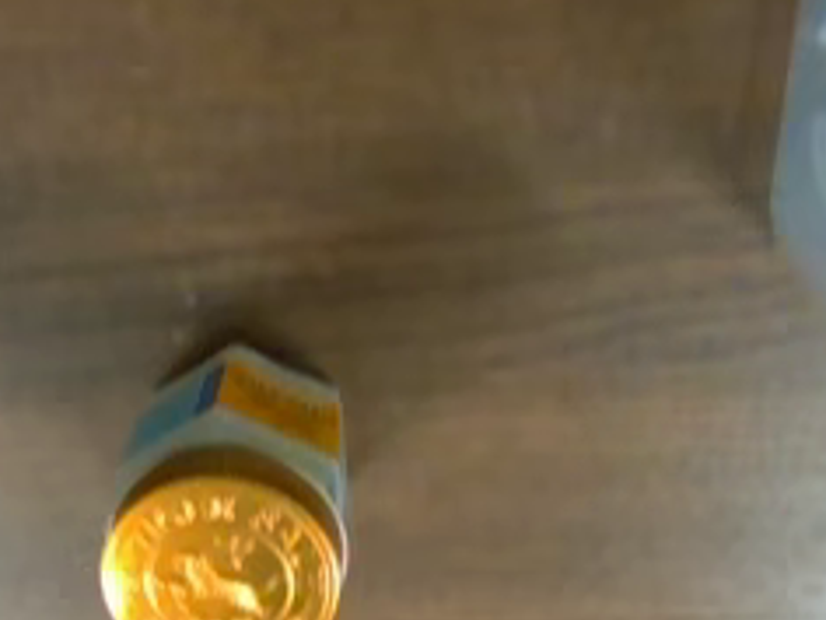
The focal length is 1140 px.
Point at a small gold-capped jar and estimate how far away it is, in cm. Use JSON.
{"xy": [225, 537], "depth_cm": 18.1}
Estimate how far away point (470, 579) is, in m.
0.25
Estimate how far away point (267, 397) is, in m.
0.20
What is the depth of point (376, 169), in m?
0.21
